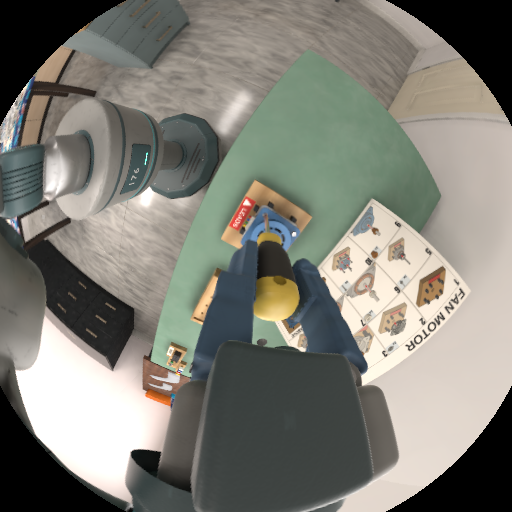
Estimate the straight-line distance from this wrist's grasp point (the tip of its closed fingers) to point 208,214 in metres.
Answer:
0.244

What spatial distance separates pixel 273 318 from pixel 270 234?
0.094 m

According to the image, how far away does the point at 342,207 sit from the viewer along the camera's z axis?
0.339m

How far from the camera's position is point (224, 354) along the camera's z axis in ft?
0.089

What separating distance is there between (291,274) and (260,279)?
0.079 ft

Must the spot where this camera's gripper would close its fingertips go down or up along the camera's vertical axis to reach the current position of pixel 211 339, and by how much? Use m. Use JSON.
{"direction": "down", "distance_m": 0.028}

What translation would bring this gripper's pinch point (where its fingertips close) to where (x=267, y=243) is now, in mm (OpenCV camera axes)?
(13, -13, 4)

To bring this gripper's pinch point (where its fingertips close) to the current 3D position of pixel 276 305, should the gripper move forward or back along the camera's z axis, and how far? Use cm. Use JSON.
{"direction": "back", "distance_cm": 5.1}

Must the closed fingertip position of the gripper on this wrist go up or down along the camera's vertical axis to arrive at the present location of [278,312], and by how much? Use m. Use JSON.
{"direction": "down", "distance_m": 0.033}

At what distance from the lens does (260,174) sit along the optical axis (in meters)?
0.313

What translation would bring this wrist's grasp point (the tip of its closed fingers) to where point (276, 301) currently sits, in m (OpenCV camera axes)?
(0.014, 0.025, -0.052)

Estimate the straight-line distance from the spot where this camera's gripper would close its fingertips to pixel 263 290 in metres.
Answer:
0.054

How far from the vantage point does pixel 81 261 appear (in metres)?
1.367

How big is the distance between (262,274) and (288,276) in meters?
0.017

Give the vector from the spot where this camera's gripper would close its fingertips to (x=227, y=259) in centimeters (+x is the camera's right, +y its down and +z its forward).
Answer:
(-6.5, 0.6, 25.6)

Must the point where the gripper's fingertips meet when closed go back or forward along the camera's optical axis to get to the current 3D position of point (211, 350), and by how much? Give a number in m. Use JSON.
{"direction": "back", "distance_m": 0.099}

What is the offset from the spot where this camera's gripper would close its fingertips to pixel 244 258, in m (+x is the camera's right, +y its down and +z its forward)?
(-0.005, 0.000, -0.037)

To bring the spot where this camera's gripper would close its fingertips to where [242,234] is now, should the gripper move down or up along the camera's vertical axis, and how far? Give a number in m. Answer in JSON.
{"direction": "up", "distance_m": 0.043}

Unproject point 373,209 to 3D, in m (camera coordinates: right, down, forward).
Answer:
(0.262, -0.104, 0.315)

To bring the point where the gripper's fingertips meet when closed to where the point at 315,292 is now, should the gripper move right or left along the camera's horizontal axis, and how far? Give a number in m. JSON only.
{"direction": "right", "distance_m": 0.042}
